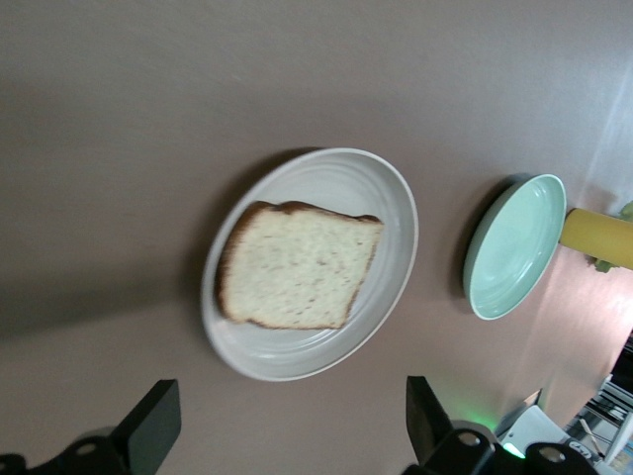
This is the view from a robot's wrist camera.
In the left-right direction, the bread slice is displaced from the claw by 0.9 cm left.
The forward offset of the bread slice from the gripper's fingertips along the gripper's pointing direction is 13.2 cm.
